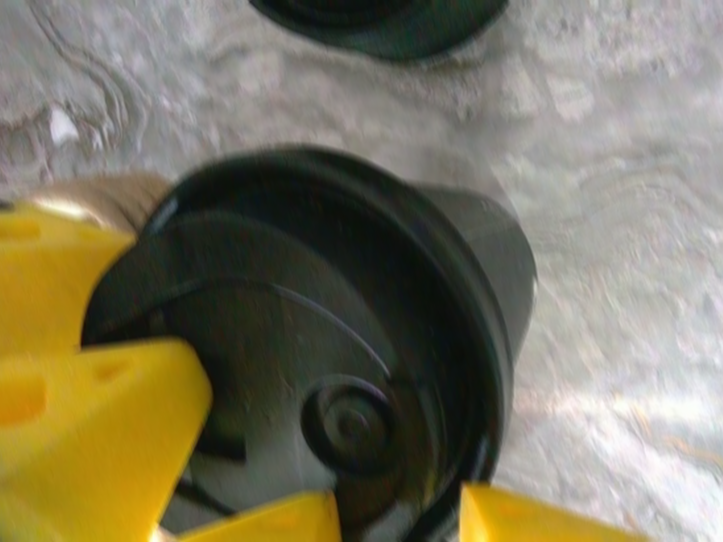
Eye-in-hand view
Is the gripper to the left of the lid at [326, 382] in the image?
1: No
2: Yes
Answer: 1
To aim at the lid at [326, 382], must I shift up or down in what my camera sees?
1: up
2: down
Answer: 1
